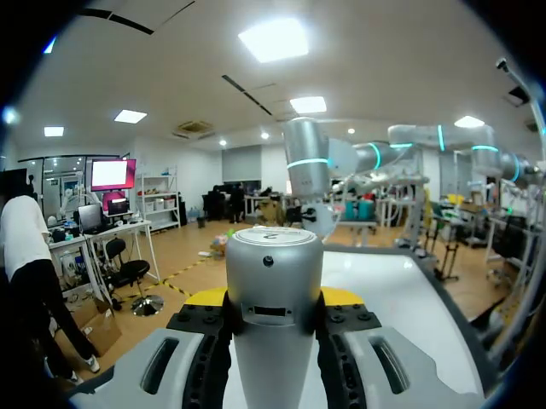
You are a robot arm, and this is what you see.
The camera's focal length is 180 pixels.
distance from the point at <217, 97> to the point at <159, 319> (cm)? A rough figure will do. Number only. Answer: 318
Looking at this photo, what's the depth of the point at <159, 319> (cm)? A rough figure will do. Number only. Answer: 111
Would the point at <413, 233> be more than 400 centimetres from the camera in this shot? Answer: No
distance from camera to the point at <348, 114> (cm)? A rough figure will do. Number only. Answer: 326
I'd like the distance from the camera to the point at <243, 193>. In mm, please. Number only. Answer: 5405
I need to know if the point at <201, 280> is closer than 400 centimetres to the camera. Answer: Yes
